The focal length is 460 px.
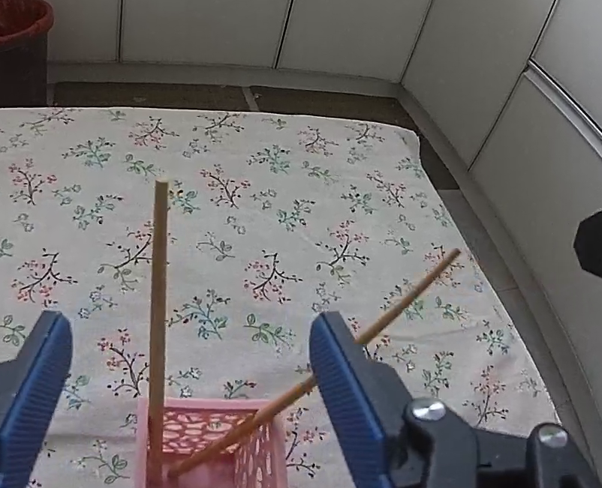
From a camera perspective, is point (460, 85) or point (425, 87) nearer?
point (460, 85)

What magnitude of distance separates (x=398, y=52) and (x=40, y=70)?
93.8 cm

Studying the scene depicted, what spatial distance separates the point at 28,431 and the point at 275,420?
0.178 metres

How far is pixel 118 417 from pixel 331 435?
161mm

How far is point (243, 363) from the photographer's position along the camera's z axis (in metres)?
0.356

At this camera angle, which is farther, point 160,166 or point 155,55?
point 155,55

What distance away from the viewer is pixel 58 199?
0.391 metres

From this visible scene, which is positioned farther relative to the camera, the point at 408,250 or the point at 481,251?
the point at 481,251

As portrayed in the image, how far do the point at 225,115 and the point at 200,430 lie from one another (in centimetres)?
39.4

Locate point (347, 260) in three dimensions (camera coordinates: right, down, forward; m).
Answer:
(0.046, 0.016, 0.459)

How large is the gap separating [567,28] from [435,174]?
537 millimetres

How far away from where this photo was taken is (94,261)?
1.198ft

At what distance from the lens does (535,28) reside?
2.684 feet

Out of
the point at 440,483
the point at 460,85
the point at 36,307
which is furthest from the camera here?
the point at 460,85

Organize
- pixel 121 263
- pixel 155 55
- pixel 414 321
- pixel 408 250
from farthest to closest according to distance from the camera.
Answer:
pixel 155 55, pixel 408 250, pixel 414 321, pixel 121 263

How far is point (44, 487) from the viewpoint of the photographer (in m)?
0.243

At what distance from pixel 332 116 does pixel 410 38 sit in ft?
1.067

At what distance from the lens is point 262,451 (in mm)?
239

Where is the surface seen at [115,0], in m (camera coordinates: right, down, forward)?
(-0.380, -0.531, 0.841)

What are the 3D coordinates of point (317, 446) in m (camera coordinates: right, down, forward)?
(0.020, 0.155, 0.332)

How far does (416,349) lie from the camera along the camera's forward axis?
41.8 centimetres

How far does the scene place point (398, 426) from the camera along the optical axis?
0.271 feet

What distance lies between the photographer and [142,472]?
195mm
